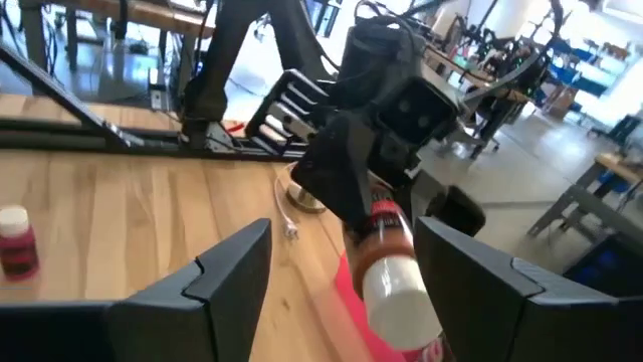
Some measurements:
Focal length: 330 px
<question>Should you shift left or right to be lined up with the white cap at column 14, row 217?</question>
<answer>left</answer>
